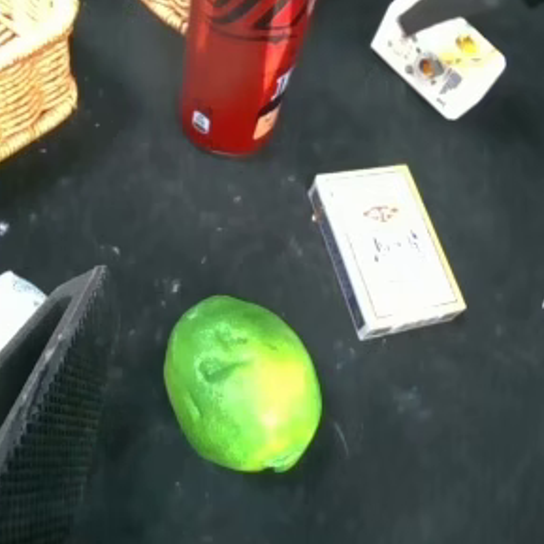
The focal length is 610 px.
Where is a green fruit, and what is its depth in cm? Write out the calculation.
Location: (243, 383)
Opposite edges: (242, 300), (242, 471)
Apparent size = 471 - 300 = 171 px
Real size ≈ 7.3 cm
Depth = focal length · real size / apparent size = 610 · 7.3 / 171 = 26.0 cm
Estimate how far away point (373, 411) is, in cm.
32.1
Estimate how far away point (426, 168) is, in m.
0.398
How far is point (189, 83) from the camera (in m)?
0.328
